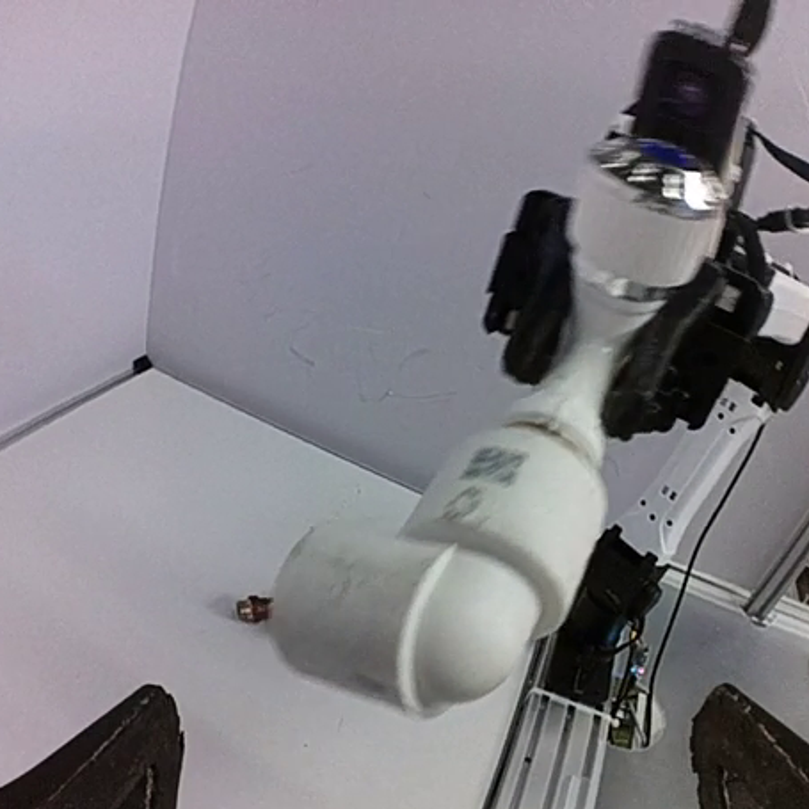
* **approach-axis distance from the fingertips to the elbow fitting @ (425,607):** 1.0 centimeters
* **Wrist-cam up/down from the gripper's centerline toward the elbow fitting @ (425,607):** Up
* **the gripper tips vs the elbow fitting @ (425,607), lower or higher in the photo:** Lower
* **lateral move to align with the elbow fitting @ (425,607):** 0.3 centimeters left
